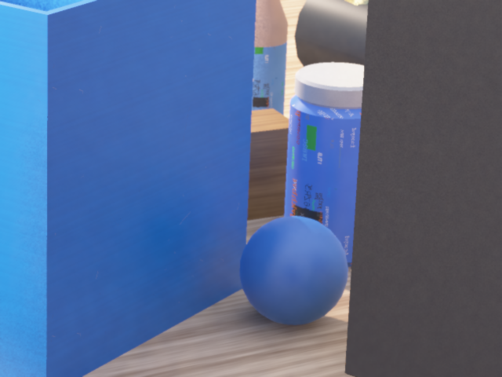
Could you check if pixel column 287, row 126 is closer to the camera than 3 metres?
A: No
B: Yes
B
Verify: pixel column 478, row 136 has smaller depth from the camera than pixel column 127, row 159.
A: No
B: Yes
B
Verify: pixel column 466, row 117 has smaller depth from the camera than the ball @ column 293, row 270.
A: Yes
B: No
A
Is pixel column 454, row 286 more remote from the camera than pixel column 197, row 278?
A: Yes
B: No
B
Say the depth of pixel column 379, row 283.
A: 0.88 metres
B: 1.38 metres
A
Based on this photo, what's the distance between pixel column 478, row 136 and pixel column 454, row 286?
A: 0.04 metres
B: 0.07 metres
B
